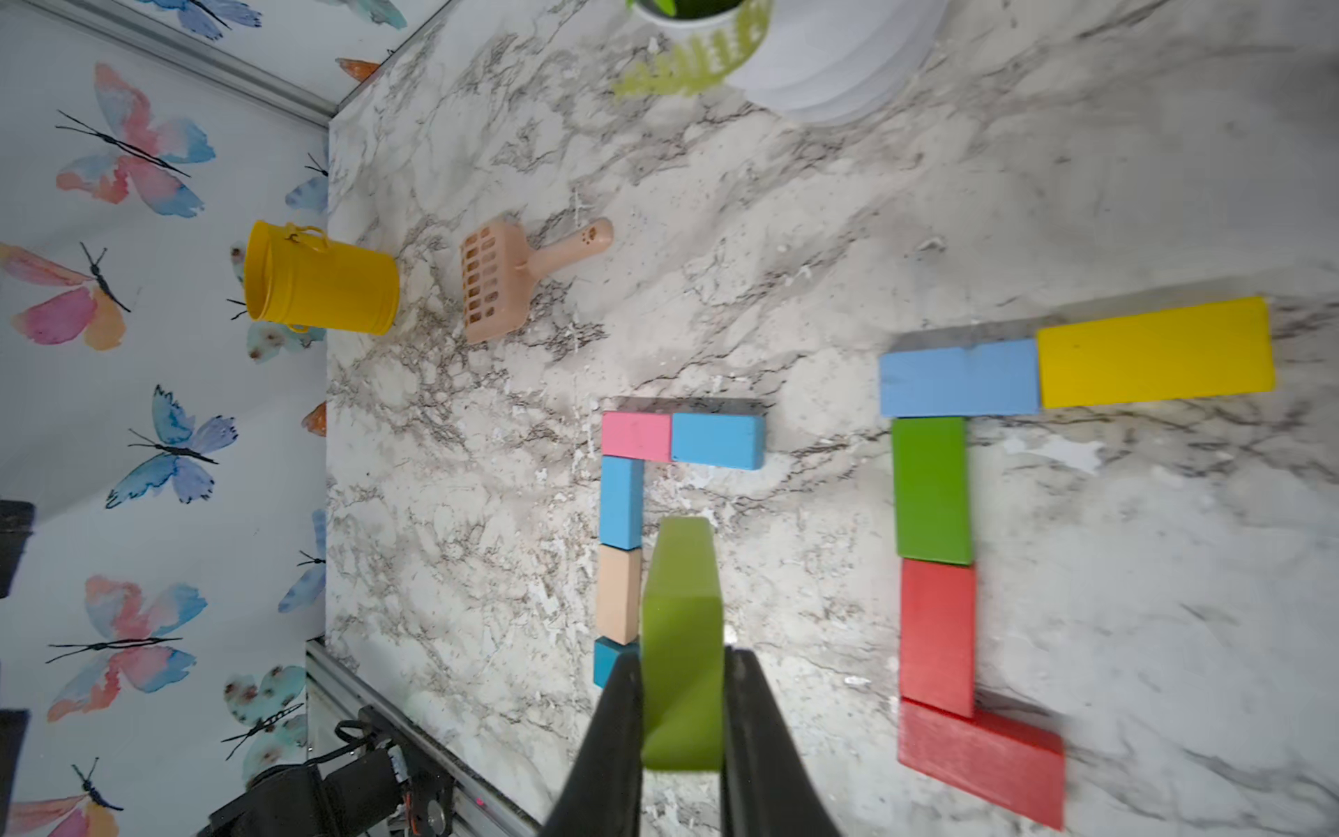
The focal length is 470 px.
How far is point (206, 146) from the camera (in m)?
0.605
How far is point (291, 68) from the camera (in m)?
0.613
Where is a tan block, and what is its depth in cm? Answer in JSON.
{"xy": [621, 565], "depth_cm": 31.9}
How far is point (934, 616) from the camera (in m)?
0.210
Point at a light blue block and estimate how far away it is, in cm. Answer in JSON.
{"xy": [621, 472], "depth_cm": 31.9}
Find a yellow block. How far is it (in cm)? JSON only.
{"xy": [1183, 353], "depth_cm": 16.5}
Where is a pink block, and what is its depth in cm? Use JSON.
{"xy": [634, 434], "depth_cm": 31.1}
